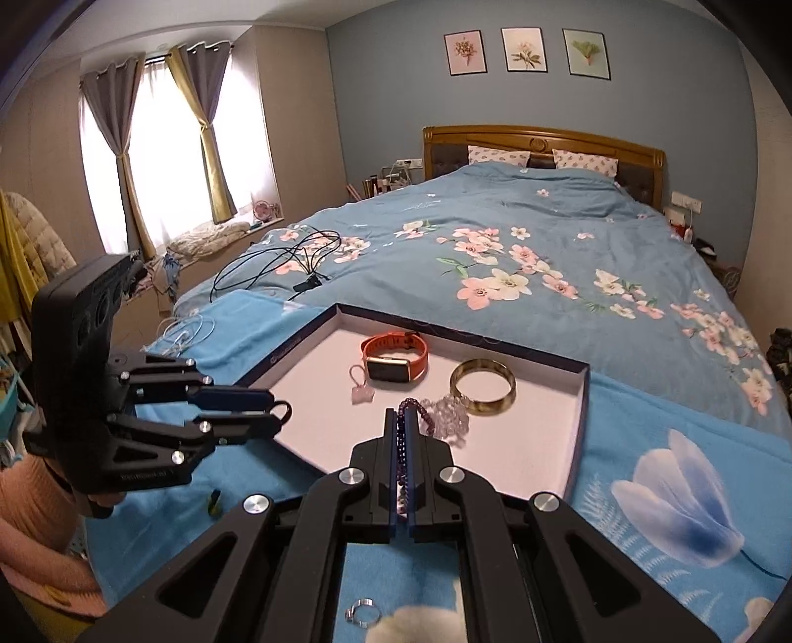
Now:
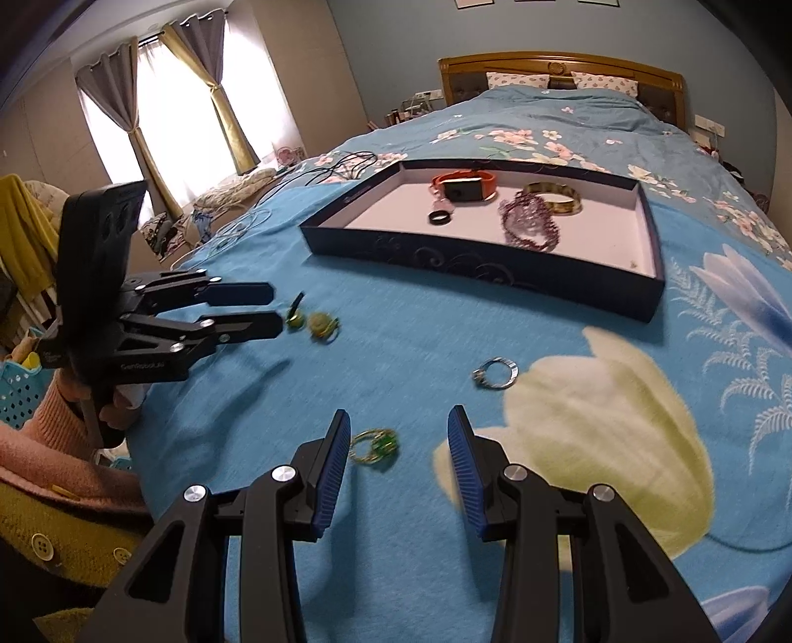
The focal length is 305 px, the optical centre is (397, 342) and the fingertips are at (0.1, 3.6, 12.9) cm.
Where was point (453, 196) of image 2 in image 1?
[378, 374]
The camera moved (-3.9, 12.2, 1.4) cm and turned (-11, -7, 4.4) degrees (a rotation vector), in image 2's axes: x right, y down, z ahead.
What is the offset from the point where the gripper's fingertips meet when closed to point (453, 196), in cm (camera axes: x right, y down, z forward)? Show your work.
Same point in image 1: (378, 374)
Lens distortion: too large to triangulate
Depth by eye ≈ 27.8 cm
Right of the camera ≈ 5.7 cm
Down from the camera ≈ -14.8 cm
From the fingertips = (right, down, depth) - fingertips = (5.7, -14.8, 27.8) - (0.1, 3.6, 12.9) = (5.6, -18.4, 14.9) cm
Between the fingers? no
